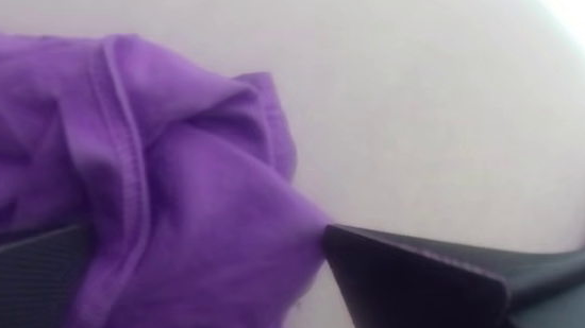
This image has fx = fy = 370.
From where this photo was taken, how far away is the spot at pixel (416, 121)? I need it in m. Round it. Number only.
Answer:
0.18
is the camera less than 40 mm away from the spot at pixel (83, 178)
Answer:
No
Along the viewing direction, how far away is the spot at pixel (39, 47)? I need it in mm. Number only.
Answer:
91
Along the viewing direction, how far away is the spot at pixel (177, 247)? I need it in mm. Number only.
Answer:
94
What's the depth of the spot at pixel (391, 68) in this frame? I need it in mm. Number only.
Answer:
175
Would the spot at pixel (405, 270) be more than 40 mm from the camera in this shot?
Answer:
Yes
